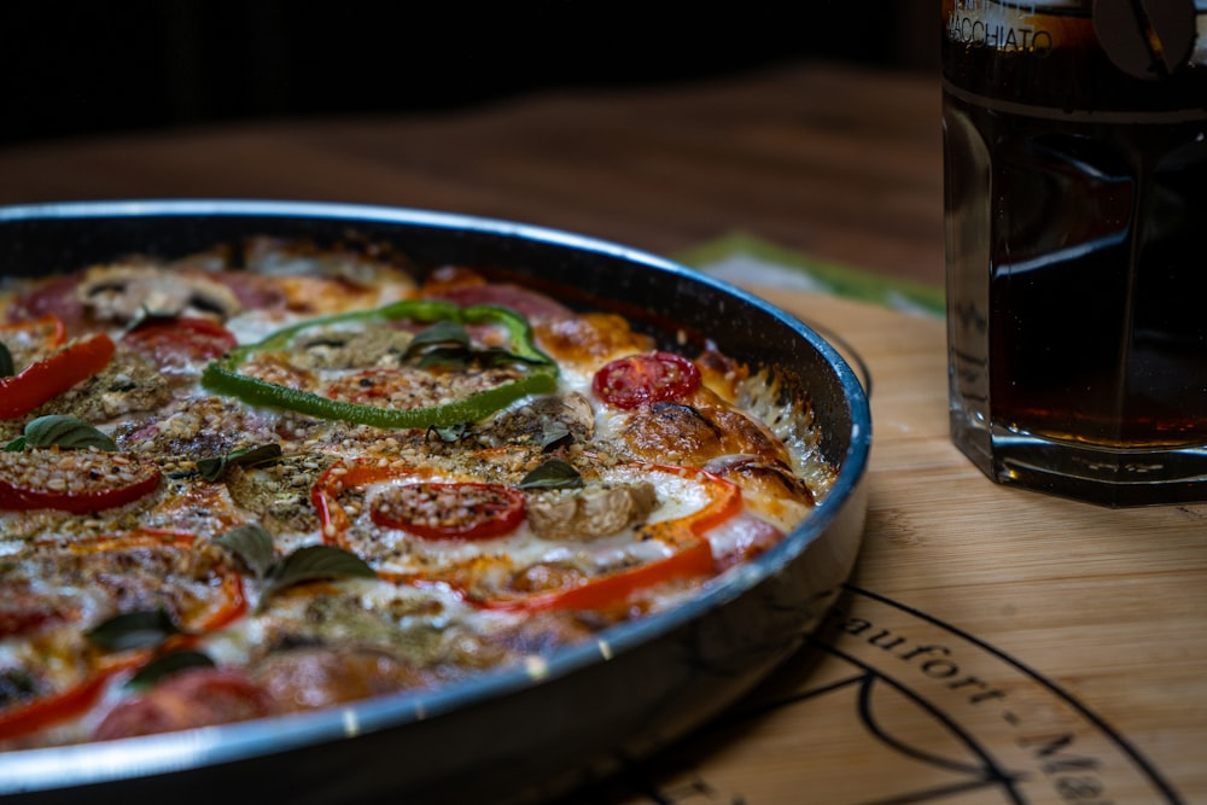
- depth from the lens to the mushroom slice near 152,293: 56.4 cm
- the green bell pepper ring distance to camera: 47.3 cm
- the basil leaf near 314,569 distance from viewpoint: 40.0 cm
